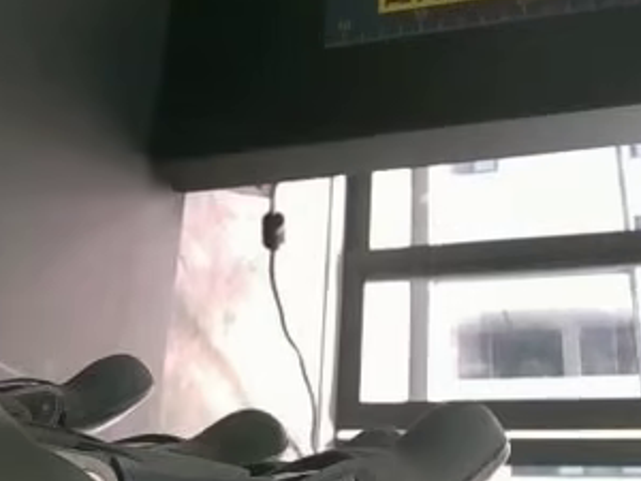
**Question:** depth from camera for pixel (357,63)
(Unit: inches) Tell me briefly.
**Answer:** Pixel (357,63) lies at roughly 17.5 inches from the camera.

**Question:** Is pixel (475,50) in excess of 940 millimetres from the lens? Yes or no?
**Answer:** no

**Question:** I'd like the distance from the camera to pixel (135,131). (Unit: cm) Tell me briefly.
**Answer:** Along the camera's viewing axis, pixel (135,131) is 44.8 centimetres out.

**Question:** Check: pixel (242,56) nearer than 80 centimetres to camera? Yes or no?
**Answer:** yes

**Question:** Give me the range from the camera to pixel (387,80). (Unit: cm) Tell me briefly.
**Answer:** From the lens, pixel (387,80) is about 43.6 centimetres away.

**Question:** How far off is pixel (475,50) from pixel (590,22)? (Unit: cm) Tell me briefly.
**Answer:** Pixel (590,22) and pixel (475,50) are 5.1 centimetres apart.

